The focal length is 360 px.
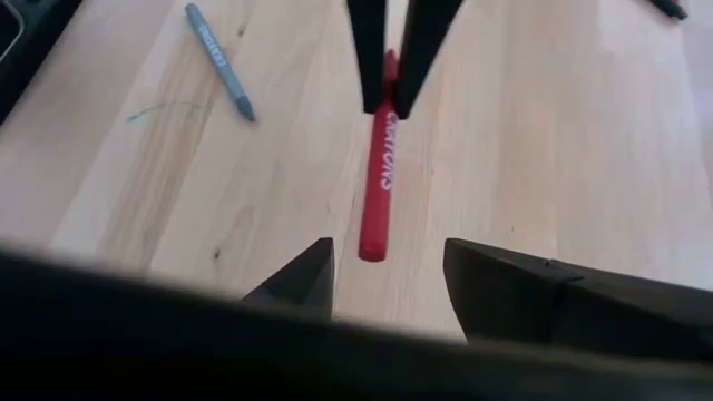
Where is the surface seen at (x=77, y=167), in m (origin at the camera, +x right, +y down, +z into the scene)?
(-0.146, -0.017, 0.190)

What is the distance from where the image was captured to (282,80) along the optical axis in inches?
9.21

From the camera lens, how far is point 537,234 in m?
0.241

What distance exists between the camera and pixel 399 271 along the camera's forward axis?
211mm

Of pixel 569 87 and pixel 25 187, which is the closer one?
pixel 25 187

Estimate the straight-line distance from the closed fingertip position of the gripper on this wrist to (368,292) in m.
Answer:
0.100

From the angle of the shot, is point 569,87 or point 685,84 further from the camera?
point 685,84

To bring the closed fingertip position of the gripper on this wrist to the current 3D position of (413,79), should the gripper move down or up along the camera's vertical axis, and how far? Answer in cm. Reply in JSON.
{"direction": "up", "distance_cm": 5.6}

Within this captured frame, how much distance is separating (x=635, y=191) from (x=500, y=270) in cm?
26.6

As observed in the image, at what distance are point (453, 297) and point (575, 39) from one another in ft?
1.030

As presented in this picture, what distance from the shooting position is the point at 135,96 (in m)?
0.209

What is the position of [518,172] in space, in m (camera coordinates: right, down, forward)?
(0.113, -0.019, 0.254)

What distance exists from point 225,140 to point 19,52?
0.113 meters

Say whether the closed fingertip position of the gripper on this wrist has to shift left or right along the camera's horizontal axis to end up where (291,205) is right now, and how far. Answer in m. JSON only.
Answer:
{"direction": "left", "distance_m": 0.047}

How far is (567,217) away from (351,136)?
159 millimetres

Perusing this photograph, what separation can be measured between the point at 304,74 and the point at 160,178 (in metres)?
0.109

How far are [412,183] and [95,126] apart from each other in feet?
0.603

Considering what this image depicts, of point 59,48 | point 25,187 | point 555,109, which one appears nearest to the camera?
point 25,187

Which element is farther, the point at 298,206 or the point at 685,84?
the point at 685,84

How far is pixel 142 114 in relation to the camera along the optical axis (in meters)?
0.206

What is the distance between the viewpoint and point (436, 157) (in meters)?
0.242

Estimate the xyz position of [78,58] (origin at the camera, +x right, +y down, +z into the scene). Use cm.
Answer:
(-16.0, -8.1, 20.9)

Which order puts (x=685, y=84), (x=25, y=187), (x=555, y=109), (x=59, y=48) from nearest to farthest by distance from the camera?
(x=25, y=187)
(x=59, y=48)
(x=555, y=109)
(x=685, y=84)

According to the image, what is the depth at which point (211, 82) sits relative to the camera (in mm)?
222

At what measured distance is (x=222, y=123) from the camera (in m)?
0.216

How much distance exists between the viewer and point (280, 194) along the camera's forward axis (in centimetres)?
21.0

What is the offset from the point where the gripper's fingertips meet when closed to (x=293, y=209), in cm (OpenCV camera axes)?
(-4.6, -1.3, 9.9)
